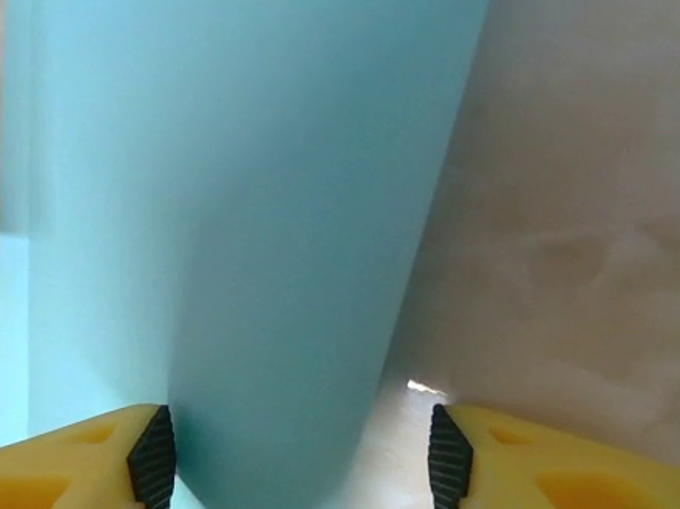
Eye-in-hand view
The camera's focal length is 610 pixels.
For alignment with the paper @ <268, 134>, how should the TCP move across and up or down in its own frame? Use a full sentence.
Aligning the claw with the paper @ <268, 134> in the tool frame takes 0.5 cm to the left and 4.0 cm up.

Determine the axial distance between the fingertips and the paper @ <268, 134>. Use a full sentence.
Along where the gripper points, the separation between its tips and the paper @ <268, 134> is 2.4 cm.

